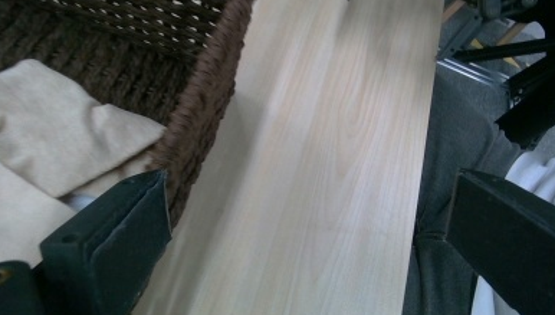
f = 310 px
Say the depth of the beige cloth at (61, 134).
(A) 18.0 centimeters (B) 3.4 centimeters (C) 10.3 centimeters (D) 5.9 centimeters
Answer: A
In terms of distance to the camera, which is greater: the spot at pixel (7, 98) or the spot at pixel (496, 220)?
(A) the spot at pixel (7, 98) (B) the spot at pixel (496, 220)
Answer: A
What depth does the camera see the spot at pixel (419, 82) at?
(A) 66.9 centimeters (B) 30.7 centimeters
Answer: B
